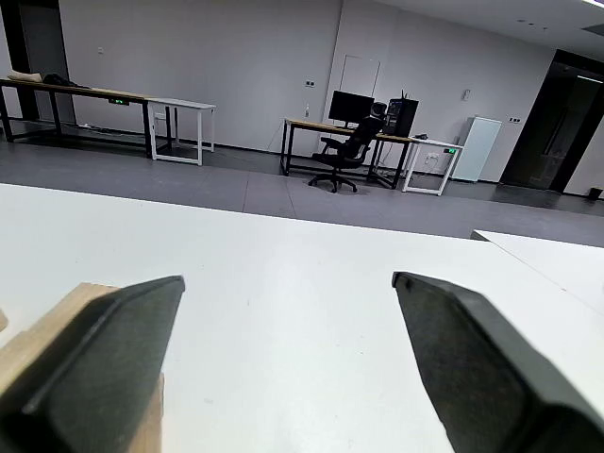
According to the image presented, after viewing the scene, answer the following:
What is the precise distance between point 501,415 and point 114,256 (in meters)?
0.346

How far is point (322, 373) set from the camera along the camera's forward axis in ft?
0.685

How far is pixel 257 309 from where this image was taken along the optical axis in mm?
261

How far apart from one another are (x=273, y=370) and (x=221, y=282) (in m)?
0.114

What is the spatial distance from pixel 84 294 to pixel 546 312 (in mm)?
462

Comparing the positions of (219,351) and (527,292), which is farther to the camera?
(527,292)

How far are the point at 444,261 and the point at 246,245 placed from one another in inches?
11.37

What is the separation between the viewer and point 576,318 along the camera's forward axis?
1.111 feet

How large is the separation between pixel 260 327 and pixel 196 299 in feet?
0.218

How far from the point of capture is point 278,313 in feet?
0.852

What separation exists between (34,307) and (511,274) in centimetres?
55.9

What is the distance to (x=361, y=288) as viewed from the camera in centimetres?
31.6

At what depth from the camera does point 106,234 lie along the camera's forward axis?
340mm

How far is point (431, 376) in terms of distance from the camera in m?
0.075

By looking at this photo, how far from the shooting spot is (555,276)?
17.18 inches

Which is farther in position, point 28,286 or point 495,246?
point 495,246

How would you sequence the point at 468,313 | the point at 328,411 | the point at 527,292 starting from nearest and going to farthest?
the point at 468,313 < the point at 328,411 < the point at 527,292

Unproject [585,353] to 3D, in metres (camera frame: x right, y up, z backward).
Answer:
(0.287, -0.107, -0.282)

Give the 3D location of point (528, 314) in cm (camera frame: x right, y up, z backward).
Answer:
(26.5, -7.9, -33.0)

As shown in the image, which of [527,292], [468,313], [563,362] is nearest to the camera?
[468,313]

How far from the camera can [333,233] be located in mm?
436

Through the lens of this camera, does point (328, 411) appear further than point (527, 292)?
No

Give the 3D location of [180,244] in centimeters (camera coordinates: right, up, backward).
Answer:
(-14.1, 0.2, -34.1)
